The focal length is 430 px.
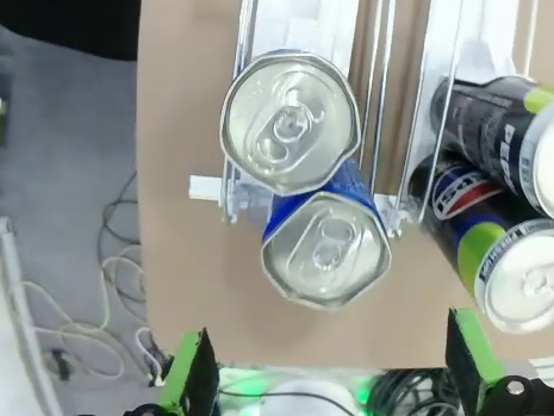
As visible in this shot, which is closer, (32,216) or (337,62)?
(337,62)

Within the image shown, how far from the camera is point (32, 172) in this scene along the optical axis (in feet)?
4.128

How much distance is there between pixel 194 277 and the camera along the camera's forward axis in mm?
340

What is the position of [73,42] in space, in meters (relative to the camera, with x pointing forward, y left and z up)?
(0.736, 0.401, 0.315)

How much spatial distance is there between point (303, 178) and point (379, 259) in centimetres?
4.7

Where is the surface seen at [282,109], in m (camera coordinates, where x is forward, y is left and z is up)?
(0.152, -0.002, 0.035)

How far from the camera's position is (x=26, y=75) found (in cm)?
115.6

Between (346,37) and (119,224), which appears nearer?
(346,37)

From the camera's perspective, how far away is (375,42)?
10.67 inches

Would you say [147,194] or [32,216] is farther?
[32,216]

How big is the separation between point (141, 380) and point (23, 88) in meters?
1.117

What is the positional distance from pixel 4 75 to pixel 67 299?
793 mm

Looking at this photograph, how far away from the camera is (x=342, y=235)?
16.9 cm

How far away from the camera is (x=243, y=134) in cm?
15.6

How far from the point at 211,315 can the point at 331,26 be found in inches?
9.58

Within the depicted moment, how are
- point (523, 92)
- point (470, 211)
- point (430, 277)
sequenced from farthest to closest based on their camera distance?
point (430, 277) → point (470, 211) → point (523, 92)

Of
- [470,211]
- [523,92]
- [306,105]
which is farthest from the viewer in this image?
[470,211]

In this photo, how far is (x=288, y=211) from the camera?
0.167 m

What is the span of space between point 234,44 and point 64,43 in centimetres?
63.7

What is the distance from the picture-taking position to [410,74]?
0.909 feet

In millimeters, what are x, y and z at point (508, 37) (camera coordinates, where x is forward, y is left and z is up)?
(262, -164, 122)

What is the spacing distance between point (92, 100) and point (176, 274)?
40.54 inches

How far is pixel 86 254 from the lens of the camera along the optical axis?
52.94 inches
